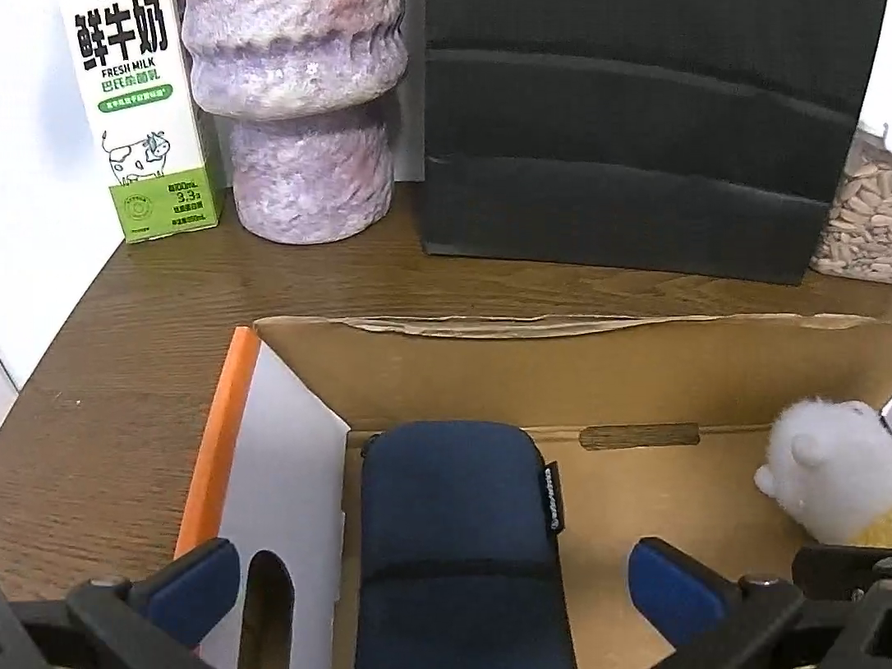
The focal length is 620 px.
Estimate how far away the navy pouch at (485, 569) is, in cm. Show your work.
Physical span: about 6.9 cm
Edges: (360, 563), (561, 573)
Span in pixels = sqrt((561 - 360)^2 + (573 - 563)^2) = 201 px
Depth = focal length * physical span / span in pixels = 620 * 6.9 / 201 = 21.3 cm
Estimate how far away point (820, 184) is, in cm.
30.7
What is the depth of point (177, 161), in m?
0.361
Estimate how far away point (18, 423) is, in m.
0.283
